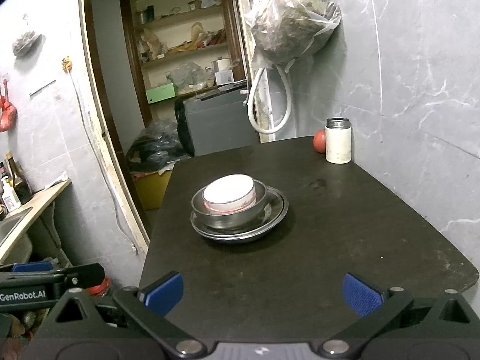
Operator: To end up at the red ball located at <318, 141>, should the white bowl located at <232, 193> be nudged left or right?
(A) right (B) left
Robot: (A)
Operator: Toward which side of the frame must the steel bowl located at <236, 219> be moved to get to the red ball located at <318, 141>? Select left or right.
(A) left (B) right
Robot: (B)
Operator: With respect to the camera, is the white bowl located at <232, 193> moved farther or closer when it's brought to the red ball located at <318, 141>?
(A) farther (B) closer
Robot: (A)
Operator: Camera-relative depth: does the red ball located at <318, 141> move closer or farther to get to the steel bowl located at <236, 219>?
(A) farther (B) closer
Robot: (B)
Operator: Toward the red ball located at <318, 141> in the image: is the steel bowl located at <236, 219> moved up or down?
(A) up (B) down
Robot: (A)
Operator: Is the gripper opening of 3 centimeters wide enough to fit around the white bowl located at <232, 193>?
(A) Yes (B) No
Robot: (B)
